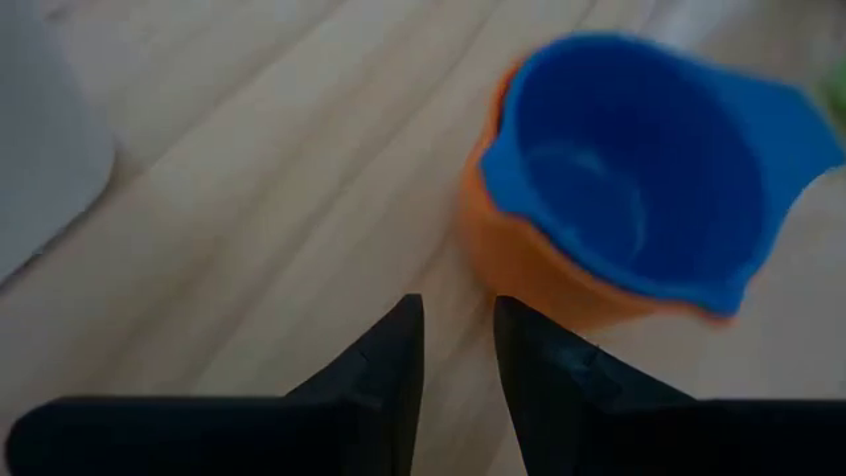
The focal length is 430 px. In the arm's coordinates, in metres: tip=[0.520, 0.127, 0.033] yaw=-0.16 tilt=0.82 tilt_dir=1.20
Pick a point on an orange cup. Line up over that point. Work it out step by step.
Orange cup: at (529, 258)
Where the gripper would land: (433, 345)
Error right in the image ≈ 0.014 m
Error up in the image ≈ 0.012 m
Image right, in the arm's axes = (cos(yaw), sin(yaw)) = (cos(-0.16), sin(-0.16)) = (0.987, -0.159)
Image up, in the arm's axes = (-sin(yaw), cos(yaw)) = (0.159, 0.987)
Move = error right · image right + error up · image up = 0.014 · (0.987, -0.159) + 0.012 · (0.159, 0.987) = (0.016, 0.010) m
Target = tip + move = (0.520, 0.127) + (0.016, 0.010) = (0.536, 0.137) m
Length of the move = √(0.016² + 0.010²) = 0.019 m
Lined up to begin with (within 0.02 m)? 0.019 < 0.02, so yes
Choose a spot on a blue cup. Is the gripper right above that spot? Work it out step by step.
Blue cup: at (635, 185)
Where the gripper would land: (433, 345)
Error right in the image ≈ 0.065 m
Error up in the image ≈ 0.051 m
Image right, in the arm's axes = (cos(yaw), sin(yaw)) = (cos(-0.16), sin(-0.16)) = (0.987, -0.159)
Image up, in the arm's axes = (-sin(yaw), cos(yaw)) = (0.159, 0.987)
Move = error right · image right + error up · image up = 0.065 · (0.987, -0.159) + 0.051 · (0.159, 0.987) = (0.072, 0.040) m
Target = tip + move = (0.520, 0.127) + (0.072, 0.040) = (0.592, 0.167) m
Length of the move = √(0.072² + 0.040²) = 0.082 m
Lined up (within 0.02 m)? 0.082 ≥ 0.02, so no
